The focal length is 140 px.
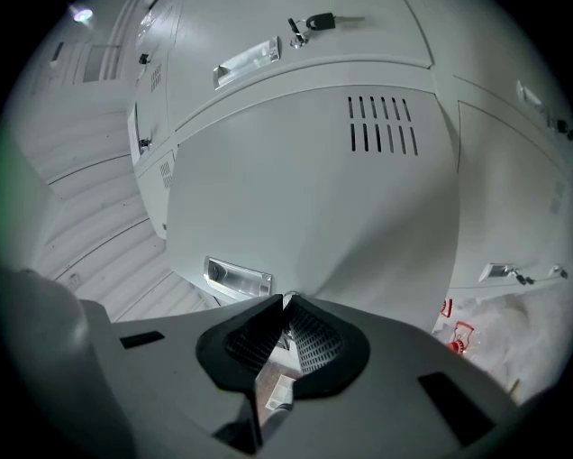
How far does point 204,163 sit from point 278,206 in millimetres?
154

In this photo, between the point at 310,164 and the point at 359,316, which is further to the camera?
the point at 310,164

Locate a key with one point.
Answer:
(322,21)

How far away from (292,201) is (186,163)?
21.7 centimetres

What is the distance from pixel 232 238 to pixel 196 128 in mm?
207

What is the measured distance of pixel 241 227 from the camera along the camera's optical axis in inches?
5.91

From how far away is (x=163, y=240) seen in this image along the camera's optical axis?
1305 millimetres

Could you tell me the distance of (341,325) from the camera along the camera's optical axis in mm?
58

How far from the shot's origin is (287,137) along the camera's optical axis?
12.5 centimetres

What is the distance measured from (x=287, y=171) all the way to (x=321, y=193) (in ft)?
0.130

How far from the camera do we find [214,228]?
167 mm

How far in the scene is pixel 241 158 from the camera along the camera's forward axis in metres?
0.151

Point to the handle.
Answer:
(237, 276)

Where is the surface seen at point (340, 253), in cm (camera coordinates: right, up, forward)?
(4.6, -2.1, 11.2)

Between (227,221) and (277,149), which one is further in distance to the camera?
(227,221)

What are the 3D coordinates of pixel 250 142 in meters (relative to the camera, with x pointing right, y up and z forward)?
(-0.044, 0.104, 0.143)

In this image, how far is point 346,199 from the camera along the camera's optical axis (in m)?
0.108

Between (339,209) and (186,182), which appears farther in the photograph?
(186,182)

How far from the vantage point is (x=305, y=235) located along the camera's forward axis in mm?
123

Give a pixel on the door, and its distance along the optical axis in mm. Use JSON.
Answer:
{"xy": [313, 197], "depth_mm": 119}
